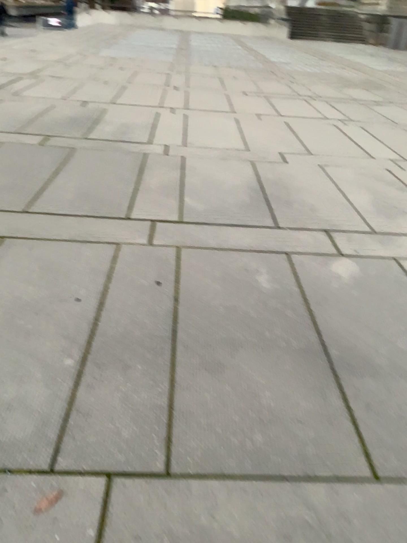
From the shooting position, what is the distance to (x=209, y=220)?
11.3 ft

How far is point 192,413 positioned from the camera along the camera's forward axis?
179cm

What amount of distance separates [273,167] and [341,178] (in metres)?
0.72

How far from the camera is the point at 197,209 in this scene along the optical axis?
3.63 metres

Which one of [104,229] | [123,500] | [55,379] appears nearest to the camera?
[123,500]

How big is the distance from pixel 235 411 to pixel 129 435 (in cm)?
43

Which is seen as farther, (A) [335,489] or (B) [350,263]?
(B) [350,263]

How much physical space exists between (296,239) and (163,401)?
184 centimetres

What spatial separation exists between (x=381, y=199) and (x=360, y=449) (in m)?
3.05

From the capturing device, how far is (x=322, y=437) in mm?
1746

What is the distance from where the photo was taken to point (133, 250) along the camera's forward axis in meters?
2.94

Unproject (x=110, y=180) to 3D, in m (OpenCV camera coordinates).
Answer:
(-0.84, -0.78, 4.09)

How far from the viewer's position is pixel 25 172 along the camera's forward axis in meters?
4.08

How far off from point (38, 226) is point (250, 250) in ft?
4.89

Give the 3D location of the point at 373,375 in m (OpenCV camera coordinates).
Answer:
(0.79, 0.51, 2.07)

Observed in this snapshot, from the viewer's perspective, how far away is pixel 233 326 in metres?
2.32

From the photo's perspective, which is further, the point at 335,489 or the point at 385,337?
the point at 385,337

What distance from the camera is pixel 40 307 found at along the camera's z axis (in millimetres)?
2326

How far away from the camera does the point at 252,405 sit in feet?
6.10

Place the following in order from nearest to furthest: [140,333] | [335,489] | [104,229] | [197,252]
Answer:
[335,489], [140,333], [197,252], [104,229]

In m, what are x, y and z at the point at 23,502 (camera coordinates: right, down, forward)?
(-0.57, 0.75, 1.42)

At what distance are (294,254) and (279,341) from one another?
979 millimetres

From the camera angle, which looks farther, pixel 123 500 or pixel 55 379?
pixel 55 379
